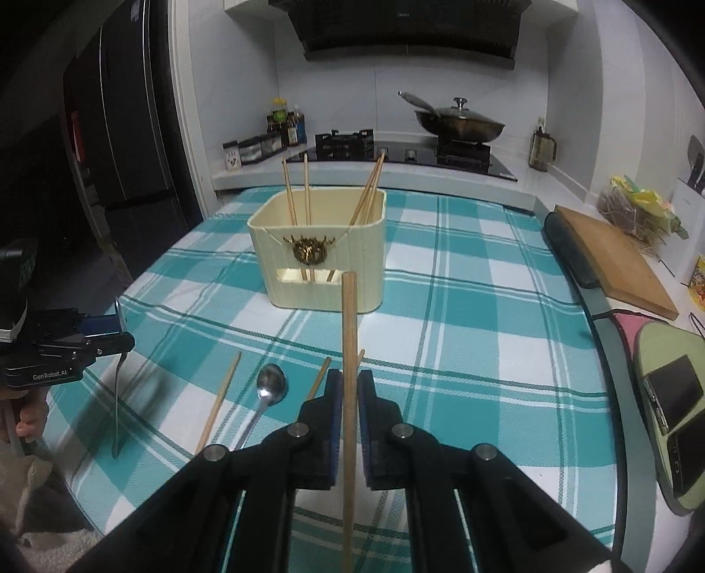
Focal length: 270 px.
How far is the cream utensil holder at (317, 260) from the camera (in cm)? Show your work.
Physical span ≈ 15.5 cm
Edges: (254, 247), (384, 250)
Span in pixels = √((384 - 254)² + (250 - 247)²) = 130 px
Distance = focal length × physical span / span in pixels = 270 × 15.5 / 130 = 32.2 cm
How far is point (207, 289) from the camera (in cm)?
41.7
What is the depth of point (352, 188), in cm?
36.5
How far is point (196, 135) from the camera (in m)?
0.67
